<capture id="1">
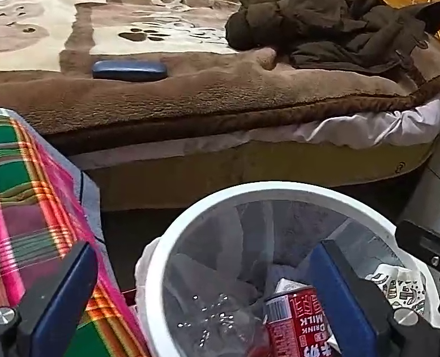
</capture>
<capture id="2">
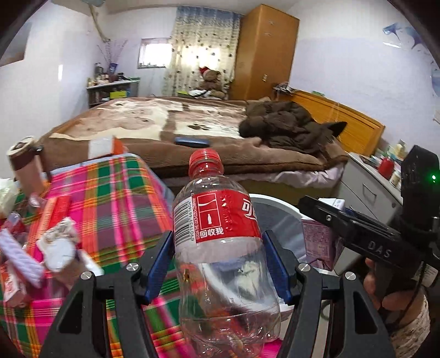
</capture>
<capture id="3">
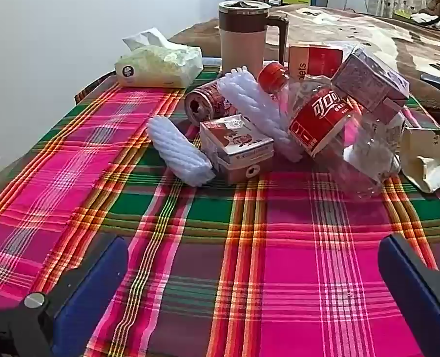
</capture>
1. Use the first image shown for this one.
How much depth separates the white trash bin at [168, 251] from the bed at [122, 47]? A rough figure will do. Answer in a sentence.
Depth difference is 48 cm.
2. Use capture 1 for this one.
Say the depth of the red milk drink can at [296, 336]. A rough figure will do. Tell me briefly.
Roughly 25 cm.
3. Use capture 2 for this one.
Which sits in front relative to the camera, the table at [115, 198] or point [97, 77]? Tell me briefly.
Closer: the table at [115, 198]
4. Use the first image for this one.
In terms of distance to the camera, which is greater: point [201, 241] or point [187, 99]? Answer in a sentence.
The more distant is point [187, 99].
